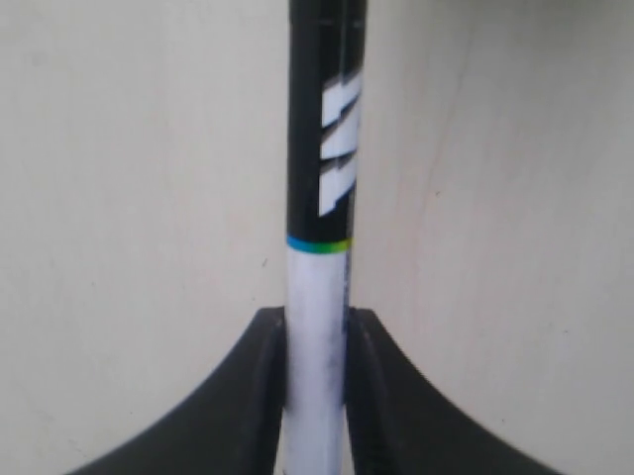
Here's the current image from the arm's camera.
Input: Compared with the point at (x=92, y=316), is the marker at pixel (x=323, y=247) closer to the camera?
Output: Yes
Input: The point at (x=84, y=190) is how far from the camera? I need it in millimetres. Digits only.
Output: 173
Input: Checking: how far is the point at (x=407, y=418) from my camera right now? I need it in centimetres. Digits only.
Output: 7.3
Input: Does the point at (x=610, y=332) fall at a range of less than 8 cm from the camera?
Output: No
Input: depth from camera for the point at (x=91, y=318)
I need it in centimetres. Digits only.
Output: 20.0
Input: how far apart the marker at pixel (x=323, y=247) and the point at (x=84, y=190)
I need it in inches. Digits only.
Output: 4.6
